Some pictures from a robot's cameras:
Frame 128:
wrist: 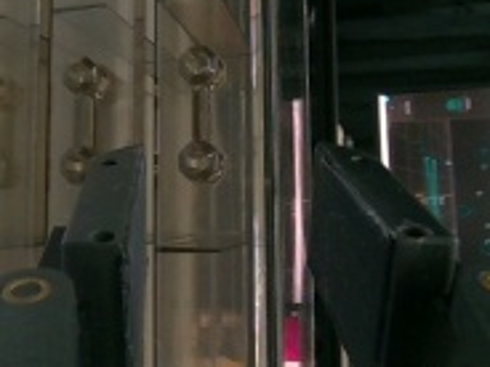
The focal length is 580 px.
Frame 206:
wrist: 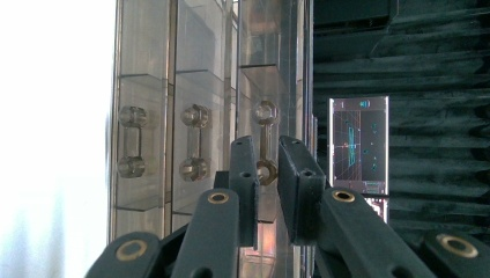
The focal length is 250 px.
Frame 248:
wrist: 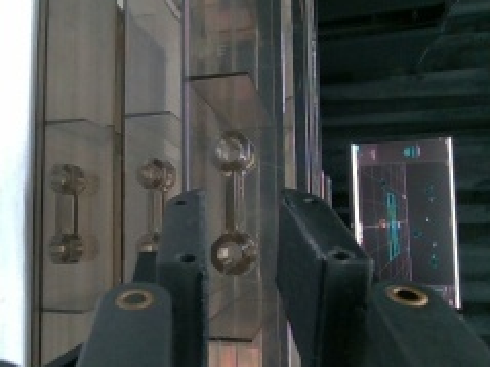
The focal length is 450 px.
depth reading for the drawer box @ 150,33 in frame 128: 6.2 inches
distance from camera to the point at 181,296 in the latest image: 2.9 inches
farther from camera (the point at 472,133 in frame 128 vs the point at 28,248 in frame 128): the point at 472,133 in frame 128
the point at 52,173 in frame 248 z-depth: 6.1 inches
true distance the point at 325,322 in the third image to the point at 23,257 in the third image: 5.0 inches
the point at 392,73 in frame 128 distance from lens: 80.9 inches
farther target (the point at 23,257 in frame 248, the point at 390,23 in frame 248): the point at 390,23 in frame 248
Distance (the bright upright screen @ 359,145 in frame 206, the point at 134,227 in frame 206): 67.0 inches
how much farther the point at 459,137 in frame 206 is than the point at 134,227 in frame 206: 63.9 inches
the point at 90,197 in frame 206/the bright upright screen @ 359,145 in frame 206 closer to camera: the point at 90,197 in frame 206
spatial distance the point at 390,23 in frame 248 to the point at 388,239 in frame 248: 30.2 inches
